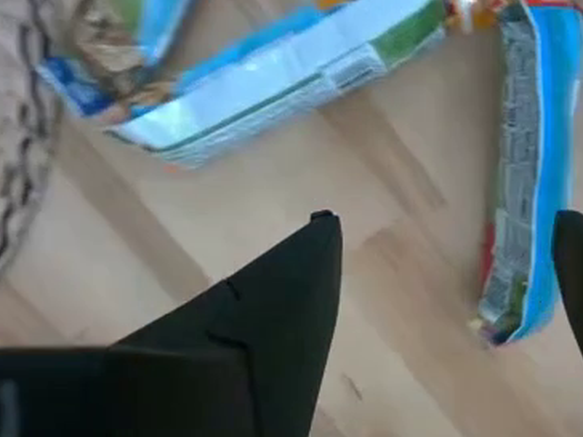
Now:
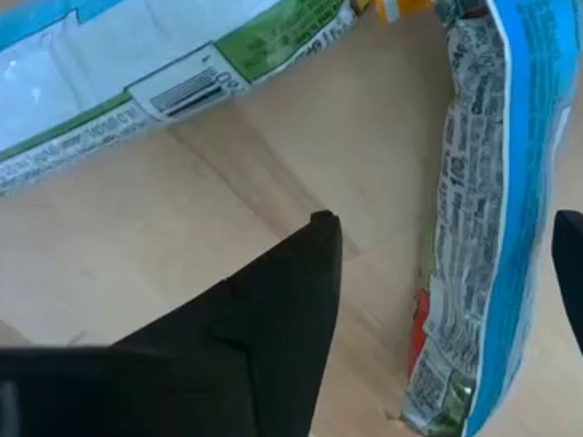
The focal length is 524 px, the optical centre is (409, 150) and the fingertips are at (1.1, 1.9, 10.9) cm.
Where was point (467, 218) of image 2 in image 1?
[520, 148]
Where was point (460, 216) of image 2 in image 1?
[515, 149]
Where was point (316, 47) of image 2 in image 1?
[424, 48]
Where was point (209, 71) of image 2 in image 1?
[366, 58]
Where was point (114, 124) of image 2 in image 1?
[310, 91]
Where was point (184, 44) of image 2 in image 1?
[354, 42]
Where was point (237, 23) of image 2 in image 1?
[383, 30]
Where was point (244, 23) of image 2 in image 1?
[387, 29]
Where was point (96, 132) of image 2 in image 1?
[299, 97]
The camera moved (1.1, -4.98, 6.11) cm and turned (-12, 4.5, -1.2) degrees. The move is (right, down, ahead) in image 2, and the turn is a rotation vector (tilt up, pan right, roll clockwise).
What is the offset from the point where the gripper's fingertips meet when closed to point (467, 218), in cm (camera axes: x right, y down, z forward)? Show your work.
Same point in image 1: (520, 148)
Lens distortion: small
Corrected for the turn = (520, 148) rotated by (12, -4.5, 1.2) degrees = (481, 39)
Shift in y = 39 − 218 = -179 px
Pixels from centre = 39 − 150 = -111 px
Depth = (focal length × move down − pixels from centre × move ahead) ÷ shift = (524 × (-4.98) − (-111) × 6.11) ÷ (-179) = (-2609.52 − (-678.21)) ÷ (-179) = -1931.31 ÷ (-179) = 10.8 cm
Right of the camera = (x − centre x) × depth ÷ focal length = (467 − 409) × 10.8 ÷ 524 = 1.2 cm
Down from the camera = (y − centre y) × depth ÷ focal length = (218 − 150) × 10.8 ÷ 524 = 1.4 cm
From the fingertips = (right, down, depth) − fingertips = (1.2, 1.4, 10.8) − (1.1, 1.9, 10.9) = (0.1, -0.5, -0.1) cm
Would the fingertips close on that exact spot? yes
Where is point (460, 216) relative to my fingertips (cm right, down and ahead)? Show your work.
Same point in image 1: (515, 149)
Lens distortion: small
Corrected for the turn = (515, 149) rotated by (12, -4.5, 1.2) degrees = (476, 40)
Shift in y = 40 − 216 = -176 px
Pixels from centre = 40 − 150 = -110 px
Depth = (focal length × move down − pixels from centre × move ahead) ÷ shift = (524 × (-4.98) − (-110) × 6.11) ÷ (-176) = (-2609.52 − (-672.1)) ÷ (-176) = -1937.42 ÷ (-176) = 11.0 cm
Right of the camera = (x − centre x) × depth ÷ focal length = (460 − 409) × 11.0 ÷ 524 = 1.1 cm
Down from the camera = (y − centre y) × depth ÷ focal length = (216 − 150) × 11.0 ÷ 524 = 1.4 cm
From the fingertips = (right, down, depth) − fingertips = (1.1, 1.4, 11.0) − (1.1, 1.9, 10.9) = (0.0, -0.5, 0.1) cm
Would the fingertips close on that exact spot? yes
